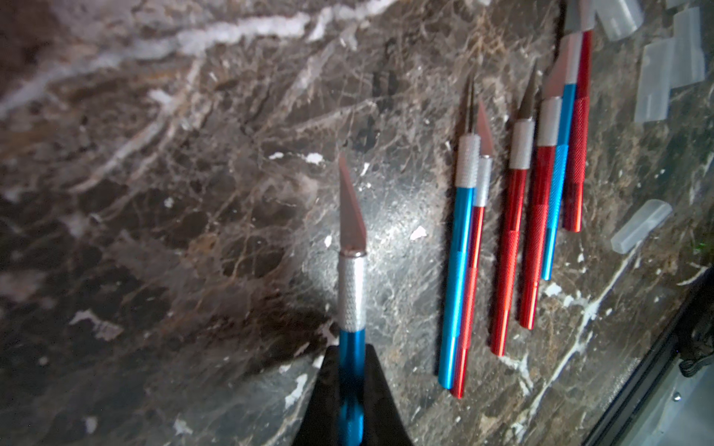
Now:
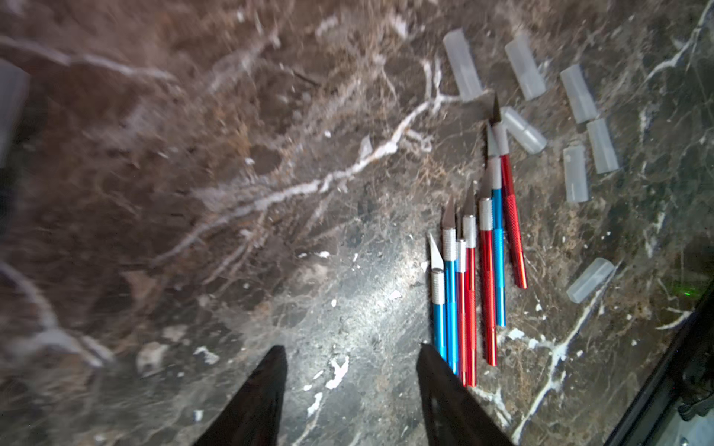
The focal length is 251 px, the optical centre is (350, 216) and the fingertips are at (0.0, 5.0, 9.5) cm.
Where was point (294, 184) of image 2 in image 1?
[260, 15]
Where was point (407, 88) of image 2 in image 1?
out of view
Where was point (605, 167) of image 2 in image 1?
[688, 77]
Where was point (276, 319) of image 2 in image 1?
[230, 264]
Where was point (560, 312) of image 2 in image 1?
[600, 264]
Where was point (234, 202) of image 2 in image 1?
[130, 26]
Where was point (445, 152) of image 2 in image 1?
[508, 12]
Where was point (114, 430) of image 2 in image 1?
out of view
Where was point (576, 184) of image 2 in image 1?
[655, 95]
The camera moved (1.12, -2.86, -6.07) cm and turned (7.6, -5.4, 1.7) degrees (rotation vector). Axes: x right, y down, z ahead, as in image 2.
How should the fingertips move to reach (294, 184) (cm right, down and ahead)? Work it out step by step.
Match in image 1: (260, 15)
Lens distortion: small
With the camera's turn undone = (260, 15) rotated by (-7.6, 5.4, -1.7) degrees = (288, 71)
Parallax in y = 71 - 184 = -113 px
Pixels from centre = 71 - 216 = -145 px
Depth = (focal length * move down - pixels from centre * move ahead) / parallax = (251 * (-2.86) - (-145) * (-6.07)) / (-113) = (-717.86 - 880.15) / (-113) = -1598.01 / (-113) = 14.1 cm
Right of the camera = (x - centre x) * depth / focal length = (294 - 350) * 14.1 / 251 = -3.1 cm
Down from the camera = (y - centre y) * depth / focal length = (184 - 216) * 14.1 / 251 = -1.8 cm
From the fingertips = (right, down, depth) - fingertips = (-3.1, -1.8, 14.1) - (0.0, 5.0, 9.5) = (-3.1, -6.8, 4.6) cm
Between the fingers? no
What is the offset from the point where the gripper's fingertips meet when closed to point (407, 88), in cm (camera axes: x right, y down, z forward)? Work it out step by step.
Match in image 1: out of view, so can't triangulate
Depth by eye: about 16.2 cm
Right of the camera: about 3.7 cm
Down from the camera: about -7.8 cm
From the fingertips = (right, down, depth) - fingertips = (3.7, -7.8, 16.2) - (0.0, 5.0, 9.5) = (3.7, -12.8, 6.7) cm
Between the fingers? no
